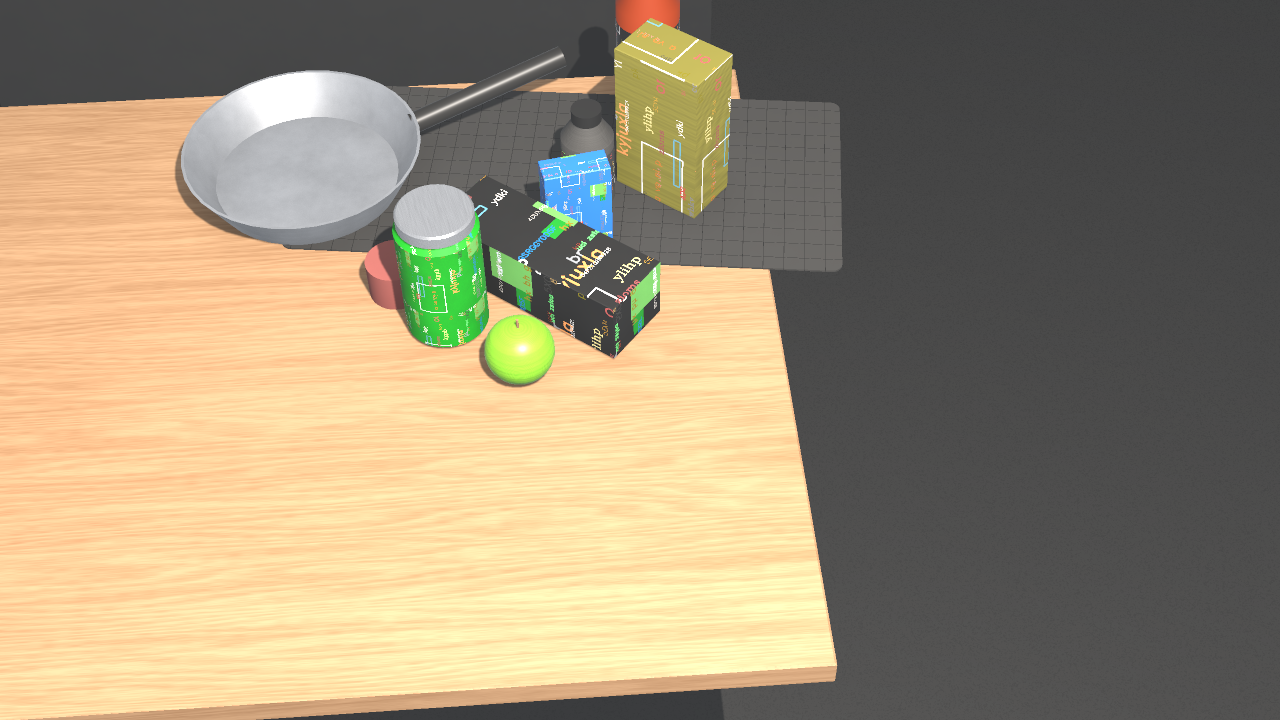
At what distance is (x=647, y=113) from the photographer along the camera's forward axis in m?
1.65

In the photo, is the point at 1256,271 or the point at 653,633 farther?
the point at 1256,271

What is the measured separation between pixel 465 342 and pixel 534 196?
21.2 centimetres

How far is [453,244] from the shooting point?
1504 millimetres

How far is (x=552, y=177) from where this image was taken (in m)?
1.61

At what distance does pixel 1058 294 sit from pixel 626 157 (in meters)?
1.25

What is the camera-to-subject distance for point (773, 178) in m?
1.75

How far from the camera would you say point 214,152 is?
1.76m

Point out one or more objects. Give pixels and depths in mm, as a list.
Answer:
- pan (320, 149): 1777 mm
- box (579, 188): 1631 mm

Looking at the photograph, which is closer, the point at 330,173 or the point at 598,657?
the point at 598,657

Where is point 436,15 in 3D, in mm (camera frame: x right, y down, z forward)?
(-261, -441, 2184)

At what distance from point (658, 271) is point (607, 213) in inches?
4.47

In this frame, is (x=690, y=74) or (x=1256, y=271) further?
(x=1256, y=271)

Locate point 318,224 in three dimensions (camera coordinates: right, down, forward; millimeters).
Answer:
(-310, -131, 1644)

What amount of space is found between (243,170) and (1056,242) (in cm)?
154.1

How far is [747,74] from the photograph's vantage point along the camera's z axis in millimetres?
3130

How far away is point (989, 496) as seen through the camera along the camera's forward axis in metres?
2.49

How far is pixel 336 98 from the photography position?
1.80m
